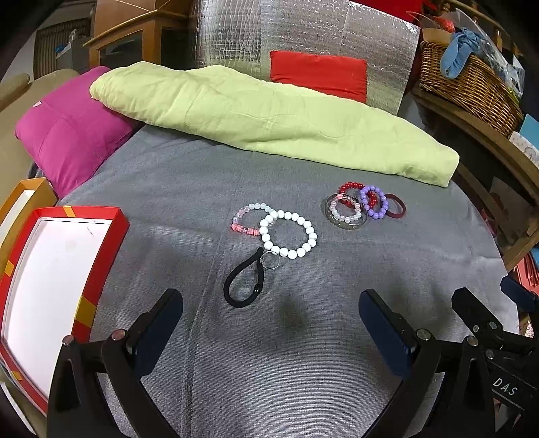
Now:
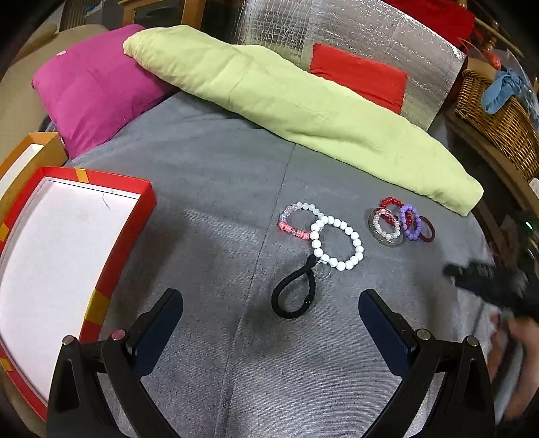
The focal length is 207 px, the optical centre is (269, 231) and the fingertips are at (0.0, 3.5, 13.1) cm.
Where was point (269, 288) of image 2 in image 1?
[223, 283]
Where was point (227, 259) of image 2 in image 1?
[187, 263]
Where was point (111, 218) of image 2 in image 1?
[93, 243]
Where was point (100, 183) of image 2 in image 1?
[84, 216]
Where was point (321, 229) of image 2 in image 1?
[271, 224]
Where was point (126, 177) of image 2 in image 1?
[101, 207]
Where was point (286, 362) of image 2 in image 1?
[238, 346]
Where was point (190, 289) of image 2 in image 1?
[156, 291]
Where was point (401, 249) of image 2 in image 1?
[364, 229]
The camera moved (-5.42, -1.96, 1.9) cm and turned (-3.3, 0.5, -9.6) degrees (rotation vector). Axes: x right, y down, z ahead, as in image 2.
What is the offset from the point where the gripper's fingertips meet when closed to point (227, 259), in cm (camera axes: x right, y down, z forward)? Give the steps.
Match in image 1: (187, 263)
Lens distortion: too large to triangulate
Depth by eye ≈ 18.4 cm
Right of the camera = (x - centre x) × depth / focal length = (227 - 269) × 18.4 / 207 = -3.7 cm
Down from the camera = (y - centre y) × depth / focal length = (259 - 231) × 18.4 / 207 = 2.5 cm
Offset = (right, down, depth) - fingertips = (-3.7, 2.5, 18.4) - (0.0, 3.5, 13.1) = (-3.7, -1.0, 5.3) cm
Would closing now pinch that exact spot? no
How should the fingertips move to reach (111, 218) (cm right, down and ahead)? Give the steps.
Match in image 1: (93, 243)
Lens distortion: too large to triangulate
Depth by eye ≈ 17.1 cm
Right of the camera ≈ -16.6 cm
Down from the camera ≈ -1.4 cm
Offset = (right, down, depth) - fingertips = (-16.6, -1.4, 17.1) - (0.0, 3.5, 13.1) = (-16.6, -4.9, 4.0) cm
Would closing now pinch that exact spot? no
